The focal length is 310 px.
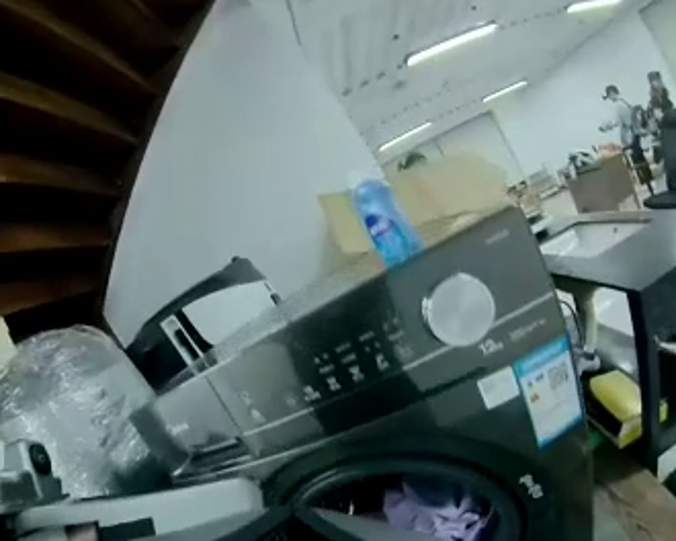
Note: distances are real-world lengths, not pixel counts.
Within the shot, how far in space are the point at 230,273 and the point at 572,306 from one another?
1.305m

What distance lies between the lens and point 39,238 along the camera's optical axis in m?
0.976

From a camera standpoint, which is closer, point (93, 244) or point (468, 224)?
point (468, 224)

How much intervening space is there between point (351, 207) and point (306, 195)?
0.660 meters

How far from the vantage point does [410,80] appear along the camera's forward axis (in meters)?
3.958

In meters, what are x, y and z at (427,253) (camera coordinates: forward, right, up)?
(0.282, 0.080, 0.017)

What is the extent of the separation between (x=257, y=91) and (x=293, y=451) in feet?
5.510

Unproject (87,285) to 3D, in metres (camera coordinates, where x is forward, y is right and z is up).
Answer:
(1.343, -1.305, -0.008)

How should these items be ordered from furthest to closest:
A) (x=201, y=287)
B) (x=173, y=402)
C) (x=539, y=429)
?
(x=201, y=287) > (x=173, y=402) > (x=539, y=429)

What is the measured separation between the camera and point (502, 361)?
0.908ft

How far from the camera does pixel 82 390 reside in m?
0.434

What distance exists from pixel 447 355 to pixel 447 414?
0.211 feet

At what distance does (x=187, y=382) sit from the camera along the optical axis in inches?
12.92

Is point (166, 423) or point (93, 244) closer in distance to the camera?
point (166, 423)

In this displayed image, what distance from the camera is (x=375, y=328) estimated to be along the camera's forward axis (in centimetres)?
28.8

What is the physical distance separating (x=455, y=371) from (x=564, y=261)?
2.667 feet

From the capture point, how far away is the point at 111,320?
145.2cm

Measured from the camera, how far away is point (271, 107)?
1.530m

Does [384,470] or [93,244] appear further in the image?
[93,244]

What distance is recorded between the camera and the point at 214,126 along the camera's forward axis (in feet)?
4.840

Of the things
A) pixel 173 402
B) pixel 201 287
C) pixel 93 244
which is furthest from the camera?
pixel 93 244

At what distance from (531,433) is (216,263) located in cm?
147.9

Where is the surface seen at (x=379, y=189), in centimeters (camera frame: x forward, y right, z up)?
(35.9, 4.7, 9.1)
